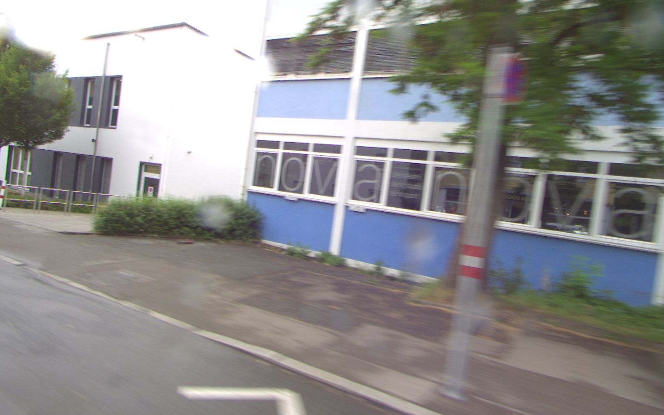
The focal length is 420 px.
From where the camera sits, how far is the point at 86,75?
77.3ft

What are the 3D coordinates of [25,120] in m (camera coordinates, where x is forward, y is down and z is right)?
(17.36, -3.41, -12.52)

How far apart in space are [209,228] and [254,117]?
14.2 feet

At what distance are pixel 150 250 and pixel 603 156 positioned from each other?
1042 centimetres

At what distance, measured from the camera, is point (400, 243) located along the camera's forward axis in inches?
467

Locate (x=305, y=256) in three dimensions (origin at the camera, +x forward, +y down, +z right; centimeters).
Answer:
(1260, 144, -78)

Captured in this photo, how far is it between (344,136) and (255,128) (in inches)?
148

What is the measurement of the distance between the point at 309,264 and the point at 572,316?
615 centimetres

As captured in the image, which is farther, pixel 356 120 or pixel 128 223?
pixel 356 120

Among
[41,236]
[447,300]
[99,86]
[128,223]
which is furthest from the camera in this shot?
[99,86]

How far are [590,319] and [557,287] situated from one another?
2182mm

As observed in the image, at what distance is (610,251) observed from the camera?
30.1 ft

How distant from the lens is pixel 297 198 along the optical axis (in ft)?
45.3

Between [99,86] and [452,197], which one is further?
[99,86]

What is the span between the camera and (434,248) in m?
11.3

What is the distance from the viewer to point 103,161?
22.5m

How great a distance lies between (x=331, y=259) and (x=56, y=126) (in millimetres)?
13880

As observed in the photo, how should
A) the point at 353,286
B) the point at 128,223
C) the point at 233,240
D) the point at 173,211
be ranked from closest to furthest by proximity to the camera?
1. the point at 353,286
2. the point at 128,223
3. the point at 173,211
4. the point at 233,240

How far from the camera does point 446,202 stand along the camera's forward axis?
68.8ft

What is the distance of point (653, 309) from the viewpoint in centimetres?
770

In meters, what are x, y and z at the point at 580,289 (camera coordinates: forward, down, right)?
(8.42, 1.61, 5.12)

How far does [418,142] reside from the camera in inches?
461

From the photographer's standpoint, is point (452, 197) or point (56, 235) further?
point (452, 197)
